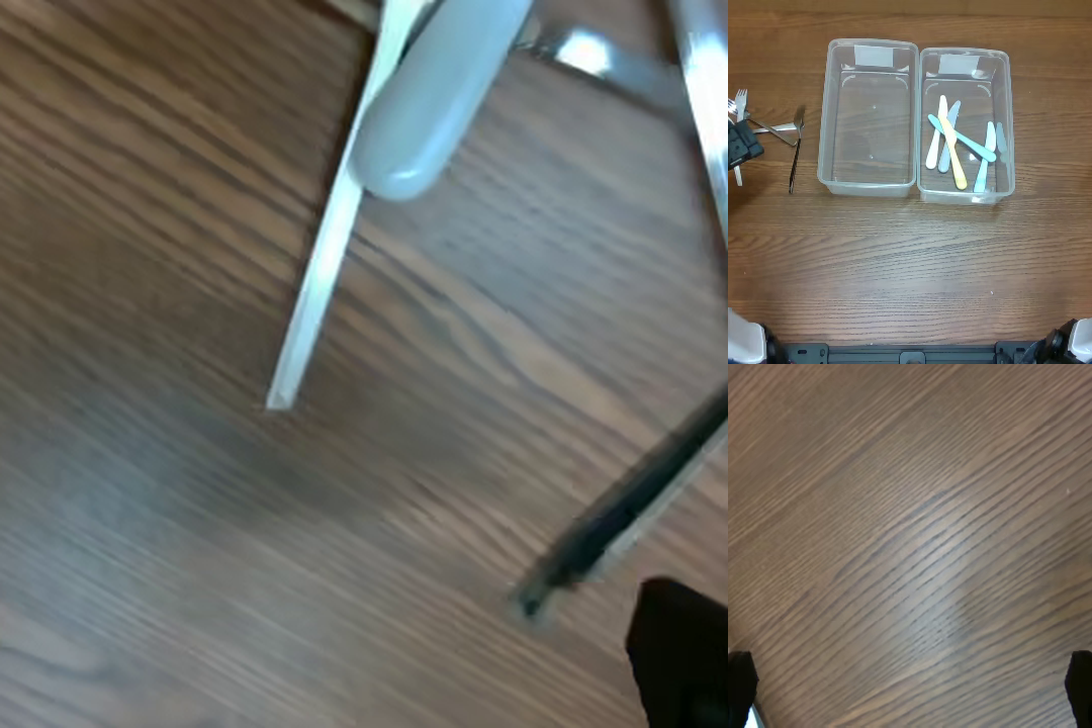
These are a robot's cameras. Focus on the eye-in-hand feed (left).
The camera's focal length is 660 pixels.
Robot hand: nearer to the dark handle at (x=637, y=504) or to the metal handle at (x=313, y=304)? Answer: the metal handle
